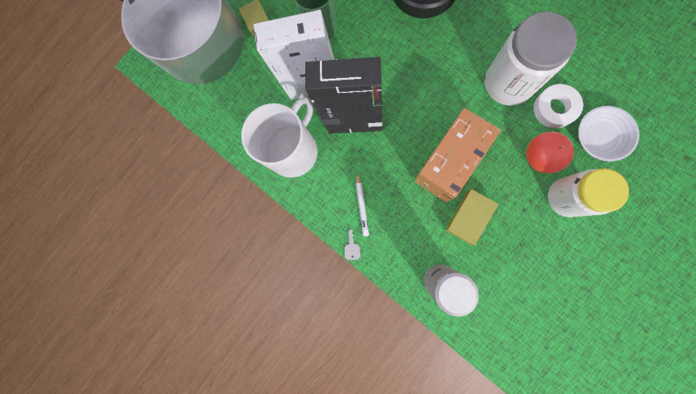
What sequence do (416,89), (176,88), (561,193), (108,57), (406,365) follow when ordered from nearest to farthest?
(561,193) → (416,89) → (176,88) → (406,365) → (108,57)

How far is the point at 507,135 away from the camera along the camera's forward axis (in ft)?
1.88

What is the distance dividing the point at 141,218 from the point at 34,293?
506mm

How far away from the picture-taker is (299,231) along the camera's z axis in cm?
123.6

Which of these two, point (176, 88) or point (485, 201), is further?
point (176, 88)

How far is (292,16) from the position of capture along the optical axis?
0.45 meters

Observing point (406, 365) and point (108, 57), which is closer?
point (406, 365)

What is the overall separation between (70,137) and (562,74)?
1660 millimetres

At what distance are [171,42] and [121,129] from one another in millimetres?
895

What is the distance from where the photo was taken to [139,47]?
1.882ft

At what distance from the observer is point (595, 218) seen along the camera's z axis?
54.5 centimetres

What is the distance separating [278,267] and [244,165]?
0.69m

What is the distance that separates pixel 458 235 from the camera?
53.7cm

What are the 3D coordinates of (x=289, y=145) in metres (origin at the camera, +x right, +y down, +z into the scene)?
(-0.103, -0.090, 0.604)

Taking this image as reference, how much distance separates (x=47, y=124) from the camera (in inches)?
54.50

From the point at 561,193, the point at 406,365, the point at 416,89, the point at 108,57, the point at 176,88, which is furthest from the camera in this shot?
the point at 108,57

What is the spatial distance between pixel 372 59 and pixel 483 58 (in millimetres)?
279

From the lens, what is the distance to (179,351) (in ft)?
4.05

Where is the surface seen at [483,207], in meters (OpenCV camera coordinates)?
(0.212, 0.016, 0.537)

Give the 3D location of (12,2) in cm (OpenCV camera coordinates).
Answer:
(-142.4, -82.4, 146.2)

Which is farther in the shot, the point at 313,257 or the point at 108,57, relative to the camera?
the point at 108,57

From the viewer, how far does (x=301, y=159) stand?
20.87 inches

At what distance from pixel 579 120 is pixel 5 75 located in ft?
6.67
